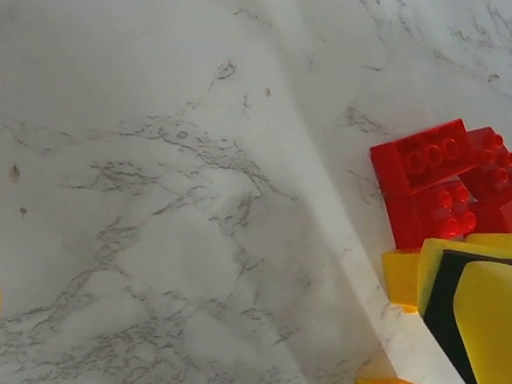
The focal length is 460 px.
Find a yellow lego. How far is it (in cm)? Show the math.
Pixel: (401, 264)
Edges: (400, 251), (400, 305)
Size in pixels = 305 − 251 = 54 px
Actual size ≈ 3.2 cm
Depth = focal length × actual size / size in pixels = 460 × 3.2 / 54 = 27.3 cm
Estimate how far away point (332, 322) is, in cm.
24.4
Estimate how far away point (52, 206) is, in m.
0.197
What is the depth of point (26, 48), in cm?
20.5
